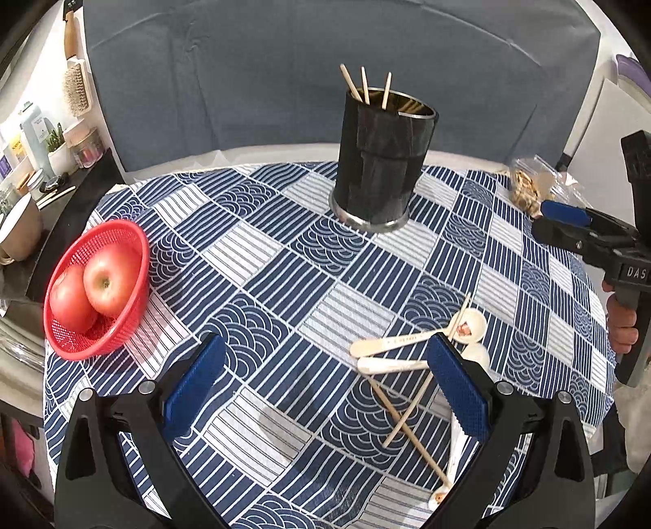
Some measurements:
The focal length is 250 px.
lens-to-point at 237,131 distance - 39.2 cm
sensor-to-point at 434,306 distance - 26.2 cm
the point at 496,278 distance from lens - 29.2 cm
the point at 265,393 depth estimate - 19.8 cm
the point at 376,364-the point at 193,230 closer to camera - The point at 376,364
